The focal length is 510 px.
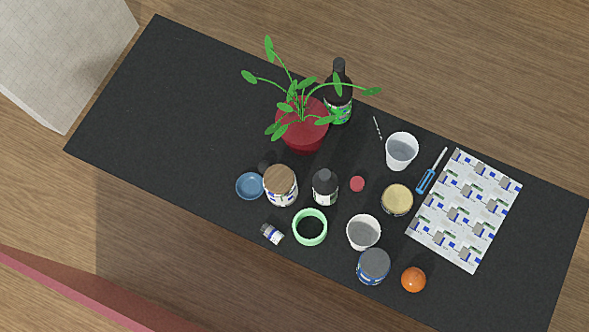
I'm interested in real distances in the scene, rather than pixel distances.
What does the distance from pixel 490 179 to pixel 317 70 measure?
3.597 ft

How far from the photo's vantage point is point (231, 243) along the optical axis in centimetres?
205.4

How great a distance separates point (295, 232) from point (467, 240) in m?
0.464

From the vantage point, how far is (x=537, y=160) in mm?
2088

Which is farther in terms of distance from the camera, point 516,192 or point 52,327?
point 52,327

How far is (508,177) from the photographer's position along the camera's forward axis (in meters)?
1.403

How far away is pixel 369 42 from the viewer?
2.330 metres

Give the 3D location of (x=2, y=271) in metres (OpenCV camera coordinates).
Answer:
(-1.131, 0.412, 2.077)

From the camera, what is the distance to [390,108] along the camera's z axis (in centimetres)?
221.1

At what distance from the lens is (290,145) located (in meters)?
1.380

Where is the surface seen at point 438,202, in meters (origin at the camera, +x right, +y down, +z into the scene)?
(0.396, 0.100, 1.392)

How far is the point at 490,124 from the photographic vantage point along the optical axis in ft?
7.074

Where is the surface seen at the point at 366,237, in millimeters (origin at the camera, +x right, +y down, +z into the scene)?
(192, 191, 1369)

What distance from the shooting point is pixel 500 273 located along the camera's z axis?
51.74 inches

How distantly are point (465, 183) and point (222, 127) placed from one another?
70.9cm

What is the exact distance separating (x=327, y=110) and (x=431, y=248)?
0.460 m

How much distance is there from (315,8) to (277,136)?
1.304 meters

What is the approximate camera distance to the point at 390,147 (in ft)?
4.617

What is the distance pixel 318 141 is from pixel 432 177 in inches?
13.14
